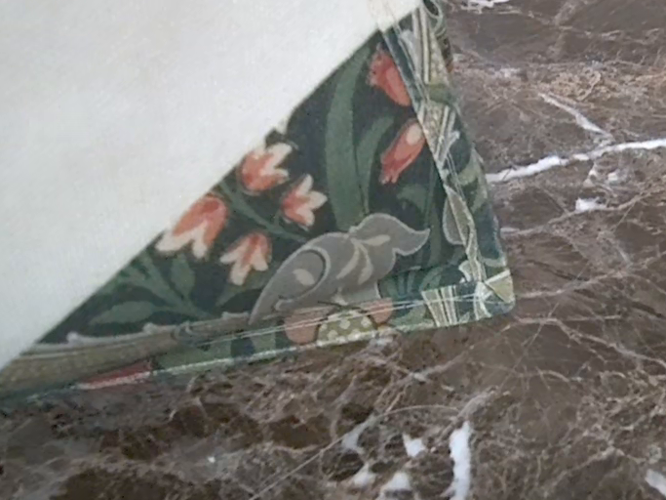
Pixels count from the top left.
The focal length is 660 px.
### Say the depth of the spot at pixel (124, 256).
14 centimeters.

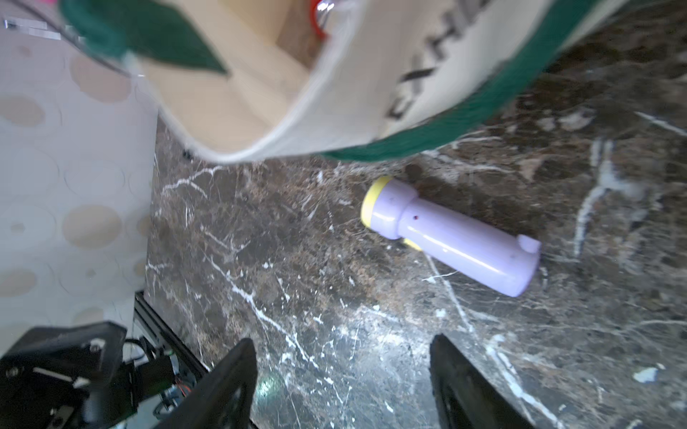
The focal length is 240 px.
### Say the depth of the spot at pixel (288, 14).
21 centimeters.

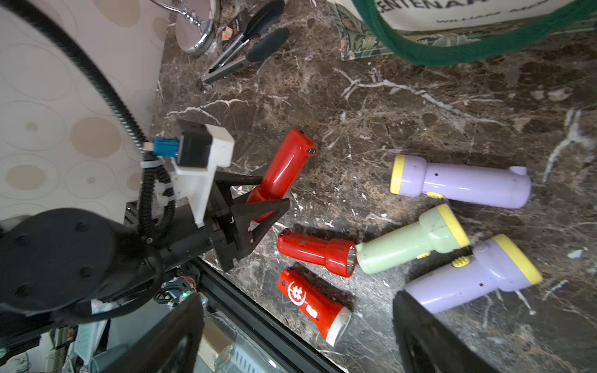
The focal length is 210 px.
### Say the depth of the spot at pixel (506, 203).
21 centimeters.

